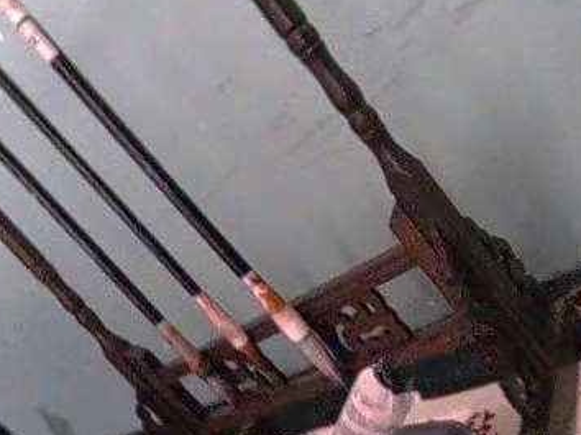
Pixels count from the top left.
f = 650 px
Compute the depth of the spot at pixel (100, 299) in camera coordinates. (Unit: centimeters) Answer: 64.1 cm.
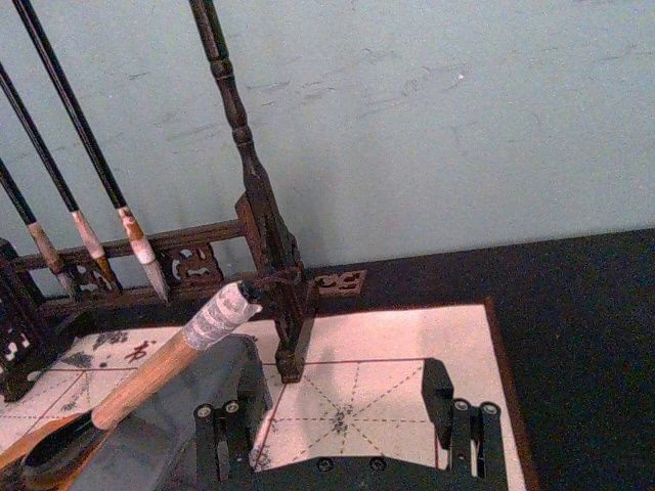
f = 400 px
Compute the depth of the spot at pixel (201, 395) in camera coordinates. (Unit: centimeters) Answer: 20.2 cm.
